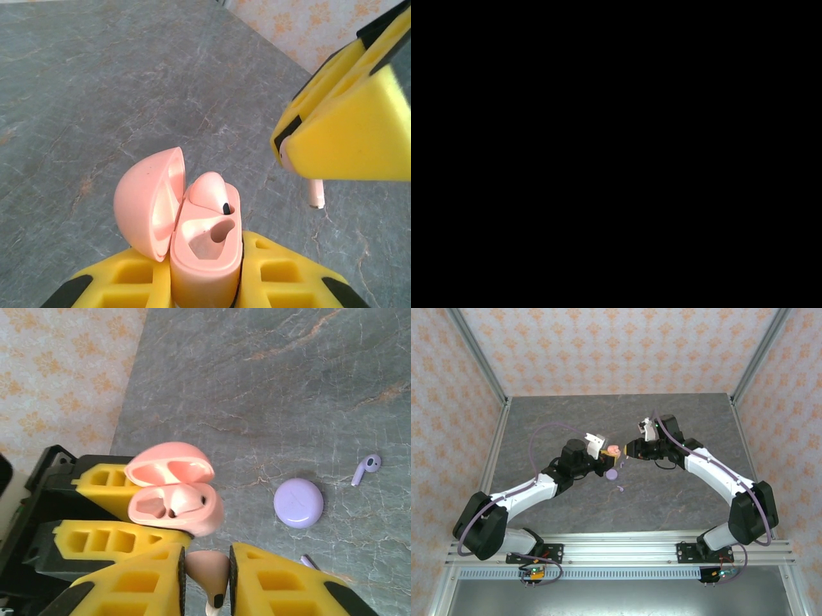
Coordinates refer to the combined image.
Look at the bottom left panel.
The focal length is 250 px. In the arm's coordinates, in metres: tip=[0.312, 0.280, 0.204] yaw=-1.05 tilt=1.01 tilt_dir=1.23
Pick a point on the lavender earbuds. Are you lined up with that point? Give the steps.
Lavender earbuds: pixel (366, 467)
Going straight down, the gripper lands at: (208, 554)
Error right in the picture ≈ 0.015 m
Error up in the picture ≈ 0.057 m
Picture right, in the arm's axes = (cos(yaw), sin(yaw)) = (cos(-1.05), sin(-1.05)) = (0.498, -0.867)
Picture up, in the arm's axes = (-sin(yaw), cos(yaw)) = (0.867, 0.498)
Move = error right × picture right + error up × picture up = 0.015 × (0.498, -0.867) + 0.057 × (0.867, 0.498) = (0.057, 0.015) m
Target = tip + move = (0.312, 0.280) + (0.057, 0.015) = (0.369, 0.295) m
Length of the move = √(0.057² + 0.015²) = 0.059 m
Lined up (within 0.02 m)? 0.059 ≥ 0.02, so no
